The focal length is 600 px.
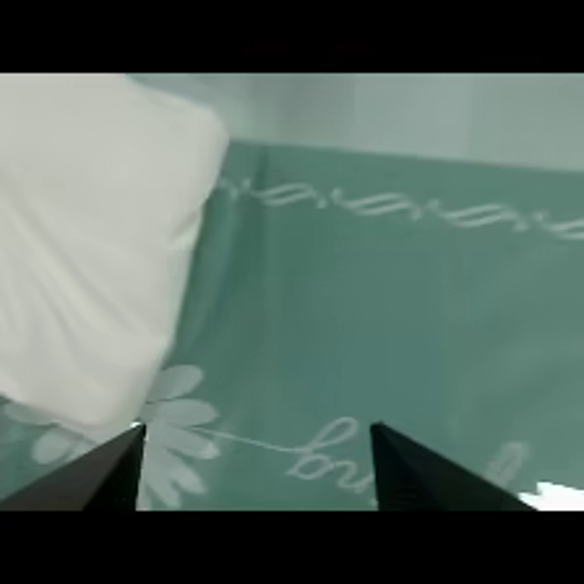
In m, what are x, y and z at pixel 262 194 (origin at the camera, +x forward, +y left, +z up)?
(0.240, -0.003, 0.052)

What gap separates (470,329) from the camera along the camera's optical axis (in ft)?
0.755

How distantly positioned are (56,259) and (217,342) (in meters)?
0.088

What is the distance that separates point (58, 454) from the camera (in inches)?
13.13

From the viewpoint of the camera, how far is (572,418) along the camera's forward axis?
22.7cm

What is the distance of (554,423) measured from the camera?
23.0cm

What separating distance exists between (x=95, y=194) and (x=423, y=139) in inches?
5.54

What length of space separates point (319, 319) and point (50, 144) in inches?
5.53

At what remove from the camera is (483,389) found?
0.235m

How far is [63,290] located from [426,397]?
17.5 centimetres

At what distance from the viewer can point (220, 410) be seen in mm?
285

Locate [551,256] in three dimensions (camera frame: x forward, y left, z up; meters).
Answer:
(0.213, -0.106, 0.024)

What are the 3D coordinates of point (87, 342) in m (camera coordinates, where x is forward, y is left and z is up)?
(0.295, 0.082, -0.009)

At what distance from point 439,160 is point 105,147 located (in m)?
0.137

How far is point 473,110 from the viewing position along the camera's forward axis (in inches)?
8.18

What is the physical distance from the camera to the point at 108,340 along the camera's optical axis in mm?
291

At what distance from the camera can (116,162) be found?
25.6 cm

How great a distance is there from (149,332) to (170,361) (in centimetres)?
1.7
